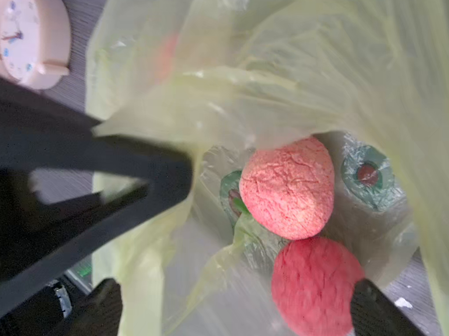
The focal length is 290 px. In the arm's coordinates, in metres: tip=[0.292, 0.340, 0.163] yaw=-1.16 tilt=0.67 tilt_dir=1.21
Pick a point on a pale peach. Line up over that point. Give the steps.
Pale peach: at (288, 188)
Where the gripper would land: (322, 215)
Offset right in the image ≈ -0.016 m
Offset up in the image ≈ 0.015 m
Image right, in the arm's axes = (cos(yaw), sin(yaw)) = (cos(-1.16), sin(-1.16)) = (0.399, -0.917)
Image up, in the arm's axes = (-sin(yaw), cos(yaw)) = (0.917, 0.399)
Move = offset right × image right + offset up × image up = -0.016 × (0.399, -0.917) + 0.015 × (0.917, 0.399) = (0.007, 0.021) m
Target = tip + move = (0.292, 0.340) + (0.007, 0.021) = (0.299, 0.361) m
Length of the move = √(0.007² + 0.021²) = 0.022 m
Lined up already (within 0.02 m)? 0.022 ≥ 0.02, so no
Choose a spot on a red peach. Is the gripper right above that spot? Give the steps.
Red peach: at (314, 287)
Where the gripper would land: (322, 215)
Offset right in the image ≈ -0.002 m
Offset up in the image ≈ -0.036 m
Image right, in the arm's axes = (cos(yaw), sin(yaw)) = (cos(-1.16), sin(-1.16)) = (0.399, -0.917)
Image up, in the arm's axes = (-sin(yaw), cos(yaw)) = (0.917, 0.399)
Move = offset right × image right + offset up × image up = -0.002 × (0.399, -0.917) + (-0.036) × (0.917, 0.399) = (-0.034, -0.013) m
Target = tip + move = (0.292, 0.340) + (-0.034, -0.013) = (0.258, 0.327) m
Length of the move = √((-0.034)² + (-0.013)²) = 0.036 m
Lined up (within 0.02 m)? 0.036 ≥ 0.02, so no
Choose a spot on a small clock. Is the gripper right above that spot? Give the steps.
Small clock: at (28, 34)
Where the gripper would land: (322, 215)
Offset right in the image ≈ -0.349 m
Offset up in the image ≈ 0.147 m
Image right, in the arm's axes = (cos(yaw), sin(yaw)) = (cos(-1.16), sin(-1.16)) = (0.399, -0.917)
Image up, in the arm's axes = (-sin(yaw), cos(yaw)) = (0.917, 0.399)
Move = offset right × image right + offset up × image up = -0.349 × (0.399, -0.917) + 0.147 × (0.917, 0.399) = (-0.004, 0.379) m
Target = tip + move = (0.292, 0.340) + (-0.004, 0.379) = (0.288, 0.719) m
Length of the move = √((-0.004)² + 0.379²) = 0.379 m
Lined up (within 0.02 m)? 0.379 ≥ 0.02, so no
